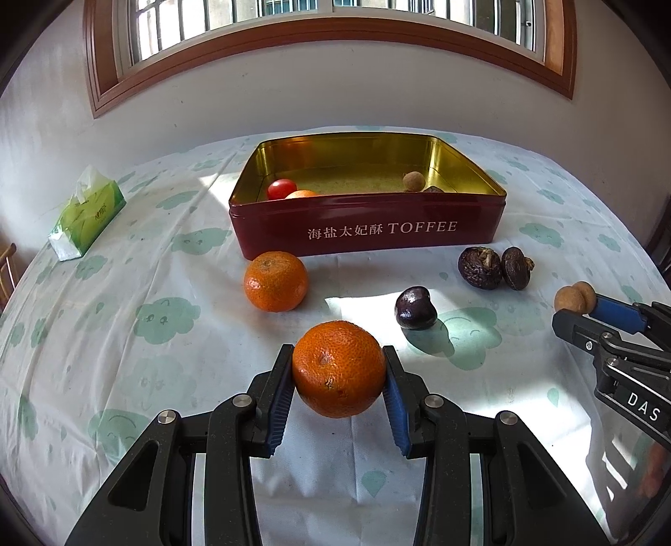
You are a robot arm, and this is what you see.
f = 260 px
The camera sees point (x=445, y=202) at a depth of 0.178 metres.
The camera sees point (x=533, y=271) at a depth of 0.186 metres.
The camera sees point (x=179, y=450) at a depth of 0.059 metres.
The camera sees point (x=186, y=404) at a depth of 0.122 metres.
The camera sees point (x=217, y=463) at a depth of 0.049 metres.
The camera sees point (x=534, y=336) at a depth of 0.144 metres.
